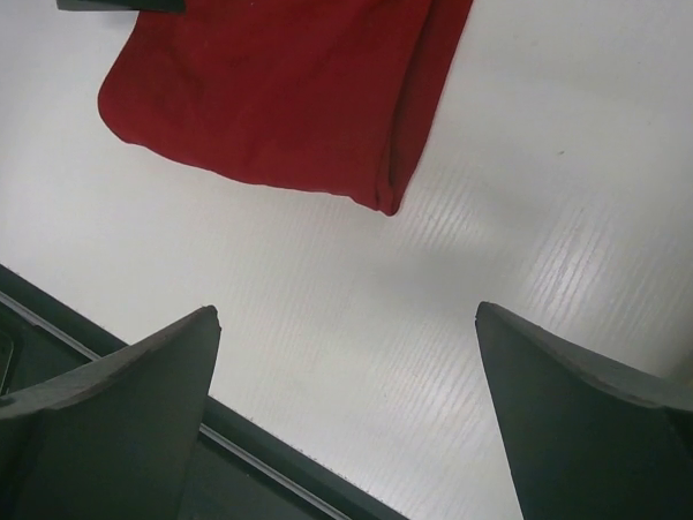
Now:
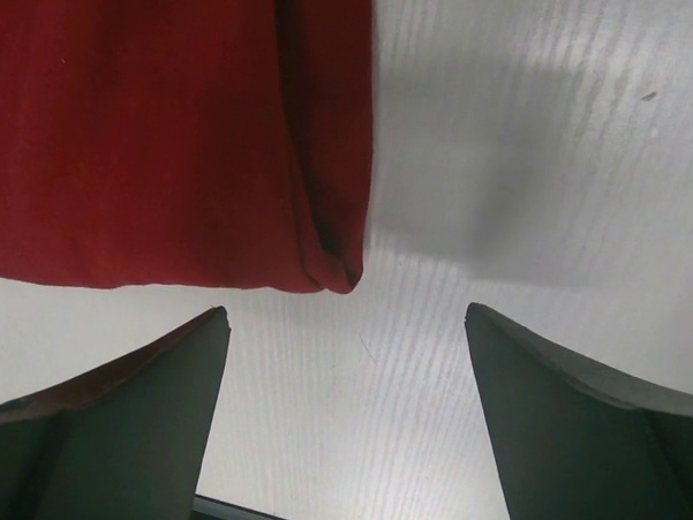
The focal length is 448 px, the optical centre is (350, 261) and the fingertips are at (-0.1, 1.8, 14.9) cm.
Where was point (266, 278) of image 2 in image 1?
[352, 189]
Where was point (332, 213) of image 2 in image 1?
[397, 168]
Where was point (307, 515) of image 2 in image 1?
[279, 424]
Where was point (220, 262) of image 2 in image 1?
[331, 171]
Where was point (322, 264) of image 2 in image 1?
[384, 189]
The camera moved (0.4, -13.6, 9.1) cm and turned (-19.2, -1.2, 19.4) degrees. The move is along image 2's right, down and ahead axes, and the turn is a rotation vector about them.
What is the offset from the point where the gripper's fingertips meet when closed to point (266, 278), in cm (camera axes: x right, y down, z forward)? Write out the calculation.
Same point in image 1: (352, 189)
Lens distortion: small
With the camera's turn undone = (352, 189) rotated by (19.2, 1.2, -19.4) degrees = (308, 25)
Disparity in y = 25 − 278 = -253 px
Pixels from centre = 25 − 261 = -236 px
Depth = (focal length × move down − pixels from centre × move ahead) / disparity = (448 × (-13.6) − (-236) × 9.1) / (-253) = (-6092.8 − (-2147.6)) / (-253) = -3945.2 / (-253) = 15.6 cm
Right of the camera = (x − centre x) × depth / focal length = (266 − 350) × 15.6 / 448 = -2.9 cm
Down from the camera = (y − centre y) × depth / focal length = (278 − 261) × 15.6 / 448 = 0.6 cm
Offset = (right, down, depth) − fingertips = (-2.9, 0.6, 15.6) − (-0.1, 1.8, 14.9) = (-2.8, -1.2, 0.7) cm
Between the fingers? maybe
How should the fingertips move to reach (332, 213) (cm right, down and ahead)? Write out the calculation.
Same point in image 1: (397, 168)
Lens distortion: small
With the camera's turn undone = (397, 168) rotated by (19.2, 1.2, -19.4) degrees = (347, -19)
Disparity in y = -19 − 213 = -232 px
Pixels from centre = -19 − 261 = -280 px
Depth = (focal length × move down − pixels from centre × move ahead) / disparity = (448 × (-13.6) − (-280) × 9.1) / (-232) = (-6092.8 − (-2548)) / (-232) = -3544.8 / (-232) = 15.3 cm
Right of the camera = (x − centre x) × depth / focal length = (332 − 350) × 15.3 / 448 = -0.6 cm
Down from the camera = (y − centre y) × depth / focal length = (213 − 261) × 15.3 / 448 = -1.6 cm
Offset = (right, down, depth) − fingertips = (-0.6, -1.6, 15.3) − (-0.1, 1.8, 14.9) = (-0.5, -3.4, 0.4) cm
Between the fingers? no
